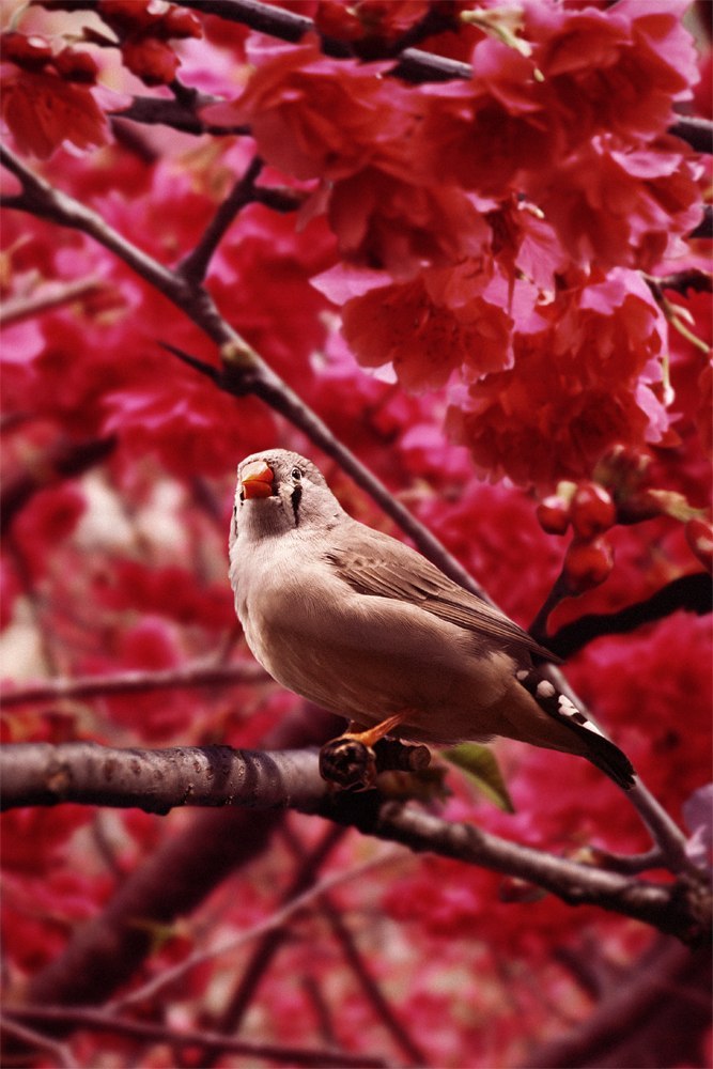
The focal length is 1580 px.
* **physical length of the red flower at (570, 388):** 4.8 cm
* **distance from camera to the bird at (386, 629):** 29.8 cm
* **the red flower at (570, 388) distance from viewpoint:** 31.7 cm
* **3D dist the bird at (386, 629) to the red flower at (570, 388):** 6.3 cm
